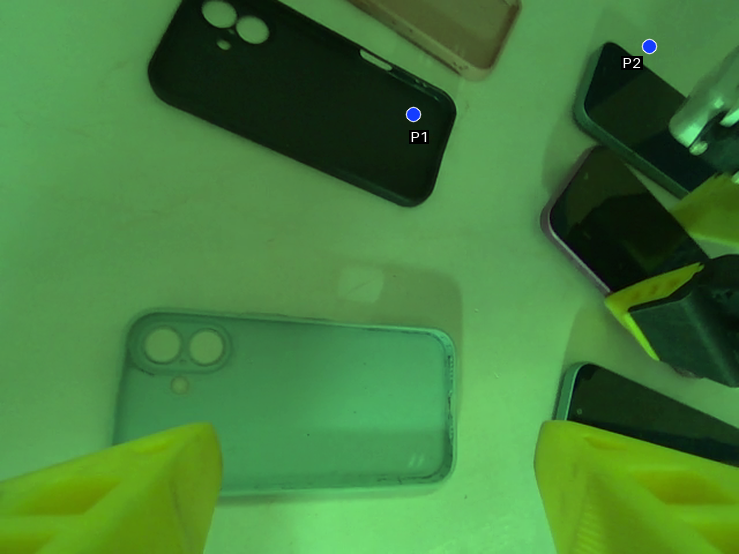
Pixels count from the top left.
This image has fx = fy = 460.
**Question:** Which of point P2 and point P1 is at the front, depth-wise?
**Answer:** Depth-wise, of point P2 and point P1, the nearer is point P1.

